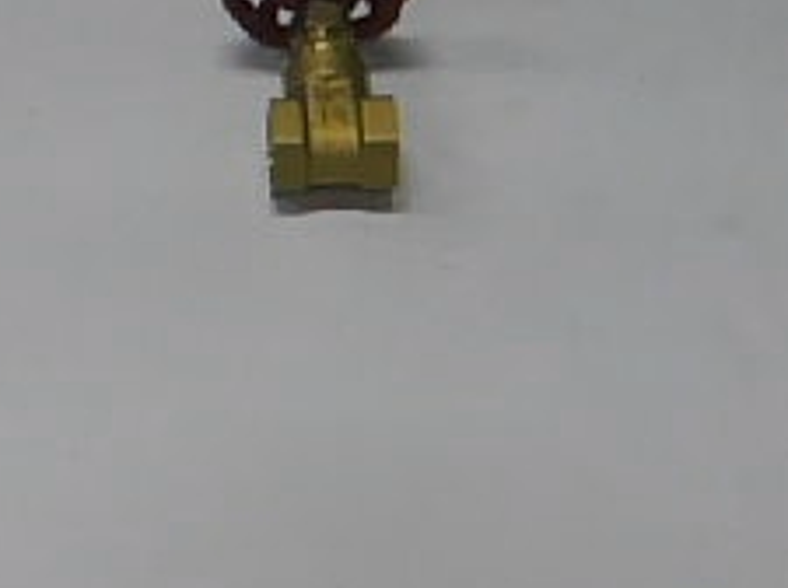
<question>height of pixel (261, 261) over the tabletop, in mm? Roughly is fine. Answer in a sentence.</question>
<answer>It's 0 mm up.</answer>
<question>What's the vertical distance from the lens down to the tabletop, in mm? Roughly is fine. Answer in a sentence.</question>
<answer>The camera is at 314 mm.</answer>
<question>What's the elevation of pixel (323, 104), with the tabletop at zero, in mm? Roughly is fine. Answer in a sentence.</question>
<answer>It's 24 mm up.</answer>
